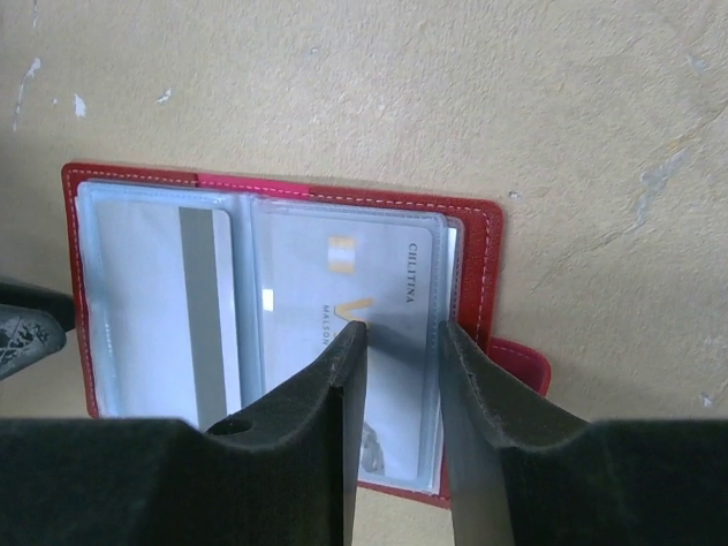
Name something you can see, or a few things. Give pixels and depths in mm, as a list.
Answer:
- striped grey card (157, 306): 188 mm
- printed card (370, 272): 155 mm

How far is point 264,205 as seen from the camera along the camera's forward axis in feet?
0.536

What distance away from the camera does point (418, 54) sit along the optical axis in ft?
0.447

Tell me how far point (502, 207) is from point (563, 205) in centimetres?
1.7

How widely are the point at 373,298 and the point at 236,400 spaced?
69 millimetres

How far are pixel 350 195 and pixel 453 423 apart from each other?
7.8 centimetres

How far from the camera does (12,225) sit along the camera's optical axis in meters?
0.212

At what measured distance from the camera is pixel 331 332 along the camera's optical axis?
6.48 inches

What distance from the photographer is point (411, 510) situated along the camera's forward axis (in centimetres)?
18.0

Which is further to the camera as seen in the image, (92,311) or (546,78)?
(92,311)

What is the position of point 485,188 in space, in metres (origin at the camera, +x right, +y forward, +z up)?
(0.034, 0.139, 0.024)

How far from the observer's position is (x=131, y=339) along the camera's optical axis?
7.75 inches

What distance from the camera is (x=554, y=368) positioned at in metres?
0.146

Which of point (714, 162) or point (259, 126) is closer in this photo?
point (714, 162)

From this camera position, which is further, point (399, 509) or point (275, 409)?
point (399, 509)

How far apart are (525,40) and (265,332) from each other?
0.393 feet

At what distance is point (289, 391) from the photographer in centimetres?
9.4

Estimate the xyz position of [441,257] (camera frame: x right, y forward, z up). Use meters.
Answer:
(0.023, 0.146, 0.005)
